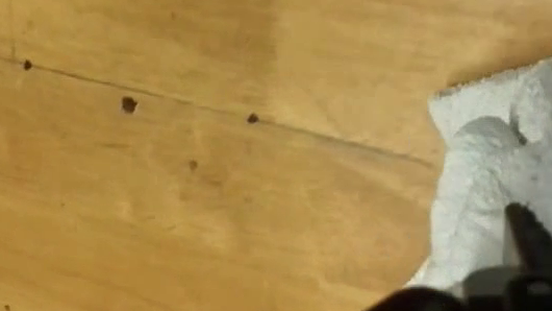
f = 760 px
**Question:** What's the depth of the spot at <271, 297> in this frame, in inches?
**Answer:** 16.5 inches.

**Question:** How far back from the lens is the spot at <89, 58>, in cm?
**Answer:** 43.9 centimeters.

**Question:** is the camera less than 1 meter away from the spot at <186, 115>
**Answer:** Yes.

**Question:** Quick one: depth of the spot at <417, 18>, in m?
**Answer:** 0.336 meters.

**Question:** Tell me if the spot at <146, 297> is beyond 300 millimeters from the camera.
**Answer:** Yes.

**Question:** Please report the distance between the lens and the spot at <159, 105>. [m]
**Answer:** 0.423 meters.

